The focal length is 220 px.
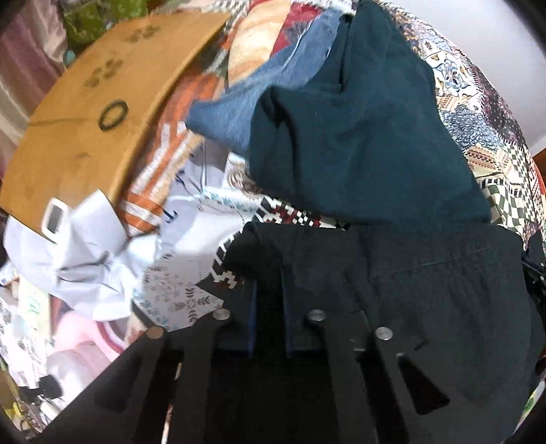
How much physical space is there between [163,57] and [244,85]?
0.205 meters

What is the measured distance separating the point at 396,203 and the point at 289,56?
6.78 inches

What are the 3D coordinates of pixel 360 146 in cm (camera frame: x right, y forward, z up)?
(7.1, 15.9, 6.1)

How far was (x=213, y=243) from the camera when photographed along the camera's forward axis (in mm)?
159

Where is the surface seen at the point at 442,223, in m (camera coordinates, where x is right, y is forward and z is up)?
(0.157, 0.157, -0.002)

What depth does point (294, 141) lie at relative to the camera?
14.3cm

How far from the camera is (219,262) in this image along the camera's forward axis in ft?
0.476

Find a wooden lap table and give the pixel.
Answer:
(92, 107)

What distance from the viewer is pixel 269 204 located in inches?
6.24

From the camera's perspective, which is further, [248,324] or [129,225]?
[129,225]

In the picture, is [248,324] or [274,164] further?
[274,164]

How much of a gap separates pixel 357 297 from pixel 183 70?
1.107ft

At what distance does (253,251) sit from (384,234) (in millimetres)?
99

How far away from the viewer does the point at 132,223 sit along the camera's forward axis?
21.3cm

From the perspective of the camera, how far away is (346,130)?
153 millimetres

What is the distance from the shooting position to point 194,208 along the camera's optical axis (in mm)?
195

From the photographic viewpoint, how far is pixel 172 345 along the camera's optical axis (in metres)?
0.064

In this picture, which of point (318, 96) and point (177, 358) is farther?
point (318, 96)
